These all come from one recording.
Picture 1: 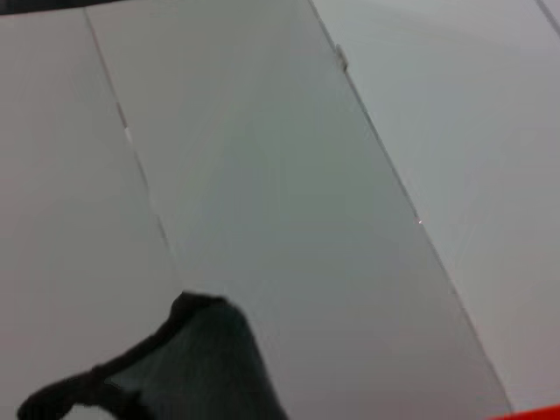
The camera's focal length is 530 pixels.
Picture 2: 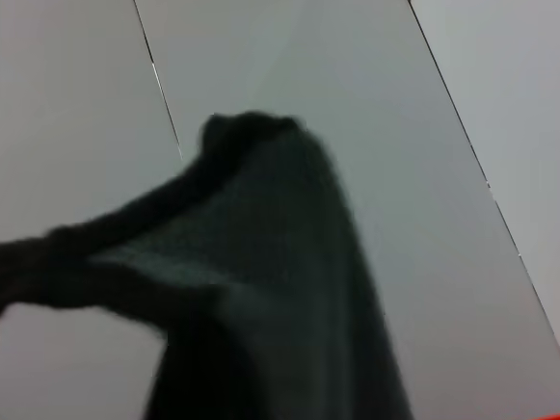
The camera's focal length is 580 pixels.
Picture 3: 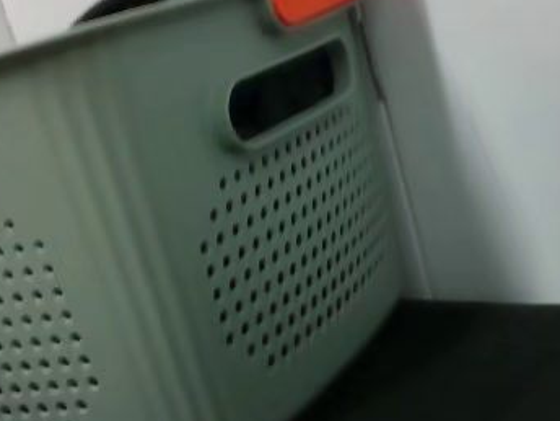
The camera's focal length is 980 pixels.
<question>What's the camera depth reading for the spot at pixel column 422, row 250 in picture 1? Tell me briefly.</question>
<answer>Somewhere near 810 millimeters.</answer>
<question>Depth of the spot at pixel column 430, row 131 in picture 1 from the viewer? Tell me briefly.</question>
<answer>About 759 millimeters.</answer>
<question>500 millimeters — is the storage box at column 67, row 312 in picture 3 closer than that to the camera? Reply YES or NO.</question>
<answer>YES</answer>
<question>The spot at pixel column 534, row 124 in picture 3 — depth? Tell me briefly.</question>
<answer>That's 456 millimeters.</answer>
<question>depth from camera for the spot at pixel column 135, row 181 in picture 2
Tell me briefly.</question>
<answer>That's 724 millimeters.</answer>
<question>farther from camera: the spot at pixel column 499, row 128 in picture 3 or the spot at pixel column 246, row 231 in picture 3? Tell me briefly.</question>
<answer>The farther one is the spot at pixel column 499, row 128 in picture 3.</answer>
